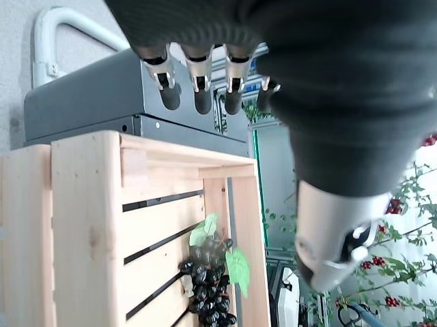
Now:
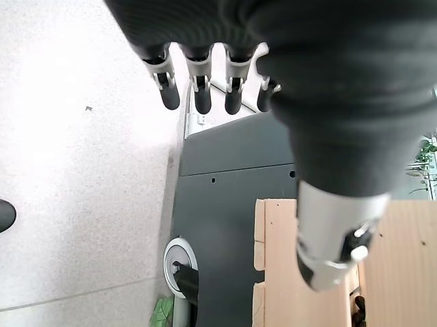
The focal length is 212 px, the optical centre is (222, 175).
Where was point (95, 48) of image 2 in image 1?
out of view
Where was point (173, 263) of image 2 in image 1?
hidden
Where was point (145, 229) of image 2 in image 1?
out of view
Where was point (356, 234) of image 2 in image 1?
on the gripper
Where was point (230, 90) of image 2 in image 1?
on the gripper
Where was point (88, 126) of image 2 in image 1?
out of view
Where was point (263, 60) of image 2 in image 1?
on the gripper
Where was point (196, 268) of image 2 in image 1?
hidden
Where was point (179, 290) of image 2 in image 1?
hidden
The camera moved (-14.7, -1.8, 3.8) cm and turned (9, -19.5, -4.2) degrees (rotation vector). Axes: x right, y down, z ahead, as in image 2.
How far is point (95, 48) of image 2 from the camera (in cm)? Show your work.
In image 1: out of view, so can't triangulate
Depth ≈ 56.2 cm
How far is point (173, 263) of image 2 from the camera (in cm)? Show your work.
In image 1: hidden, so can't triangulate
Depth ≈ 54.8 cm
